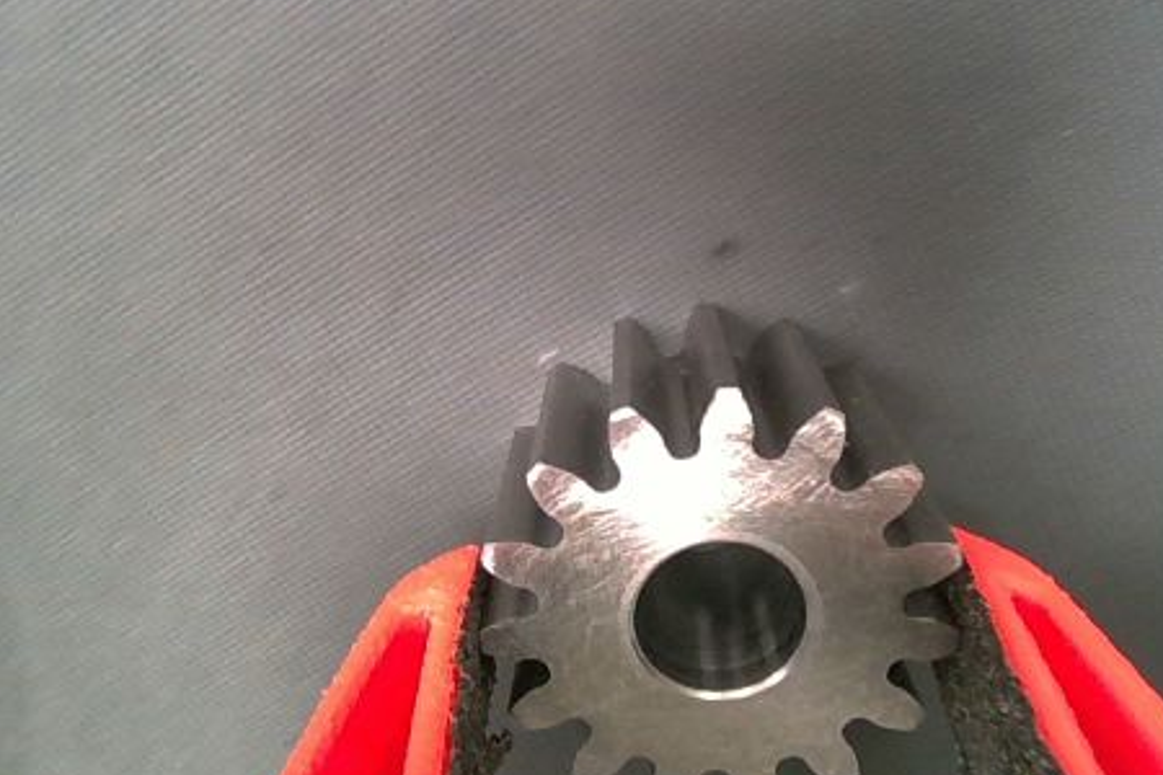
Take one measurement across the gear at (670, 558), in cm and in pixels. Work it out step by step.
Real size ≈ 3.9 cm
Opposite edges: (484, 553), (957, 566)
Size in pixels = √((957 - 484)² + (566 - 553)²) = 473 px
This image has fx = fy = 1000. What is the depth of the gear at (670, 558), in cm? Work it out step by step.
Distance = focal length × real size / size in pixels = 1000 × 3.9 / 473 = 8.2 cm
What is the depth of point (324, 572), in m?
0.11
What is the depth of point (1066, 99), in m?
0.10
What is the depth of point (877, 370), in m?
0.11
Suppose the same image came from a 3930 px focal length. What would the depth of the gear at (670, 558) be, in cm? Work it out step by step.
Distance = focal length × real size / size in pixels = 3930 × 3.9 / 473 = 32.4 cm
